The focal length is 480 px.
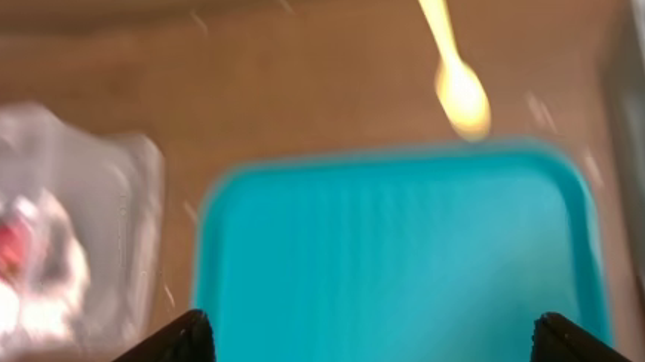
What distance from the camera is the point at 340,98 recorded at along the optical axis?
0.410m

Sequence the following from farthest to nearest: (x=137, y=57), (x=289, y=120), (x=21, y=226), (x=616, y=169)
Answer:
(x=137, y=57) → (x=21, y=226) → (x=289, y=120) → (x=616, y=169)

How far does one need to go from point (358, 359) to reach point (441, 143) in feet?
0.564

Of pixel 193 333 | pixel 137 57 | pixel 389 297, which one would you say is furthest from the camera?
pixel 137 57

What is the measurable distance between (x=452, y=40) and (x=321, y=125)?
130 millimetres

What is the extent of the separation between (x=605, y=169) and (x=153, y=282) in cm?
38.0

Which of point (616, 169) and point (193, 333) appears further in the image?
point (616, 169)

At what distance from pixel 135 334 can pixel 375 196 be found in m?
0.243

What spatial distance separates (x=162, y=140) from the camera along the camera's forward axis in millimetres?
482

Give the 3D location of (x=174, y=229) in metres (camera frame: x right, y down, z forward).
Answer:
(-0.132, 0.043, 0.451)

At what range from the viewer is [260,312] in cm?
39.4

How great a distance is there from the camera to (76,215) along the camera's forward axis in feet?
1.506

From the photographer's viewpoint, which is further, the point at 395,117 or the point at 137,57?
the point at 137,57

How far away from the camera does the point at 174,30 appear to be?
51.1 cm

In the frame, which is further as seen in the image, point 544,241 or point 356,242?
point 356,242

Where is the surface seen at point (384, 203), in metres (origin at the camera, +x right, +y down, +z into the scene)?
(0.049, 0.018, 0.371)

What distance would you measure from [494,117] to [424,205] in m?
0.085

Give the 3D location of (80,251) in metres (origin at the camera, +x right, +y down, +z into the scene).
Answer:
(-0.221, 0.065, 0.470)

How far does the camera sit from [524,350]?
1.010ft

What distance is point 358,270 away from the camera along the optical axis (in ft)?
1.208

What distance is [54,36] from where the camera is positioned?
0.569 m

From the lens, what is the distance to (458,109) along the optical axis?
1.195ft

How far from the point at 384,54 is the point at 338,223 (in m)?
0.148
